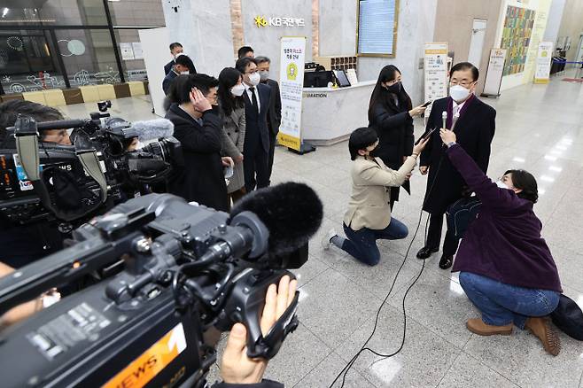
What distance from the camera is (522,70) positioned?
11781 millimetres

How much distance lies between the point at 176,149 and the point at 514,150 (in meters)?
5.22

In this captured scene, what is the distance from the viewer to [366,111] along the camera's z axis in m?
6.02

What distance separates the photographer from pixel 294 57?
475 centimetres

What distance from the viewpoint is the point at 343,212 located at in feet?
11.5

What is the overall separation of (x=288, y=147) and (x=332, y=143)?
770 mm

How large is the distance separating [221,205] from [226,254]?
184 centimetres

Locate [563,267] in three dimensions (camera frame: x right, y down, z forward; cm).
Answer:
(203, 55, 256)

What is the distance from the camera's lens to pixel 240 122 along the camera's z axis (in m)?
3.13

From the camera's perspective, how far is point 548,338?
189cm

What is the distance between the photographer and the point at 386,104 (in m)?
2.94

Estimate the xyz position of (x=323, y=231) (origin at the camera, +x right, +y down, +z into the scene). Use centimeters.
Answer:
(30, 35, 317)

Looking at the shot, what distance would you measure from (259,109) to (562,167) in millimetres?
4017

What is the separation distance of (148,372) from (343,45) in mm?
7918

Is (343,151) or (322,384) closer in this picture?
(322,384)

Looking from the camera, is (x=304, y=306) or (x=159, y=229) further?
(x=304, y=306)

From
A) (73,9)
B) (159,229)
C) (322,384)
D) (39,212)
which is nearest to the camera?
(159,229)

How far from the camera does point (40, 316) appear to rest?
518 millimetres

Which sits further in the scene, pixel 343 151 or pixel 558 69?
pixel 558 69

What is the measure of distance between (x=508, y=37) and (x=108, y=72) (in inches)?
489

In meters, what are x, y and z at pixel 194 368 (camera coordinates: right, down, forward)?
(-0.18, 0.32, 0.62)

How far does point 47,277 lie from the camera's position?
48cm

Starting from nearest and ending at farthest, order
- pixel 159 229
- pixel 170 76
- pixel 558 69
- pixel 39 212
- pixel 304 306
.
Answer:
1. pixel 159 229
2. pixel 39 212
3. pixel 304 306
4. pixel 170 76
5. pixel 558 69
